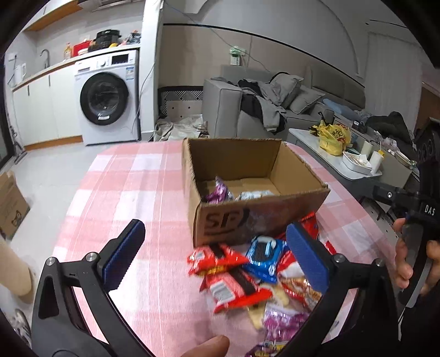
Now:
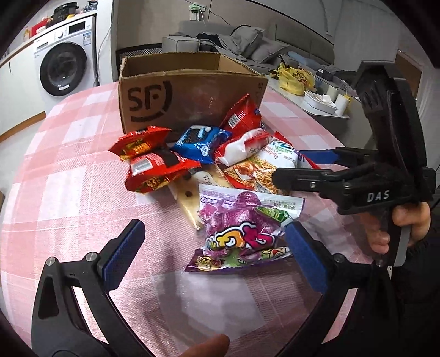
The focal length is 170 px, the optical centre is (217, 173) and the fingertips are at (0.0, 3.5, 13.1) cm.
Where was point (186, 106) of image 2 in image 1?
[257, 223]
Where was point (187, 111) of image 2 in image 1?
[256, 226]
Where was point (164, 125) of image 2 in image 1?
[234, 237]
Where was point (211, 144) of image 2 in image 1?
[277, 263]
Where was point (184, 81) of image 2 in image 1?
[260, 207]
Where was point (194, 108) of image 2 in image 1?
[263, 224]
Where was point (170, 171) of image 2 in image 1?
[249, 302]
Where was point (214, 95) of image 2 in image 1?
[284, 213]
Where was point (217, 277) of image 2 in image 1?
out of view
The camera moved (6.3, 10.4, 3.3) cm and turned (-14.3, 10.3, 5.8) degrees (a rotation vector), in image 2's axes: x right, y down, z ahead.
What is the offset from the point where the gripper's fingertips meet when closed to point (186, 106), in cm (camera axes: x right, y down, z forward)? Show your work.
Same point in image 1: (257, 223)
Lens distortion: too large to triangulate
Depth ≈ 22.4 cm
Right of the camera ≈ -4.4 cm
Down from the camera ≈ -9.4 cm
From the fingertips = (right, down, depth) − fingertips = (-4.4, -9.4, 22.4) − (0.0, 3.5, 13.1) = (-4.4, -12.9, 9.3) cm
Would closing now pinch that exact spot? no
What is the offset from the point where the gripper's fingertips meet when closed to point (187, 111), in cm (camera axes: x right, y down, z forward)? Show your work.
Same point in image 1: (256, 226)
Lens distortion: too large to triangulate
Depth ≈ 23.1 cm
Right of the camera ≈ -4.3 cm
Down from the camera ≈ -8.9 cm
From the fingertips = (right, down, depth) − fingertips = (-4.3, -8.9, 23.1) − (0.0, 3.5, 13.1) = (-4.3, -12.4, 10.0) cm
Would closing now pinch that exact spot? no
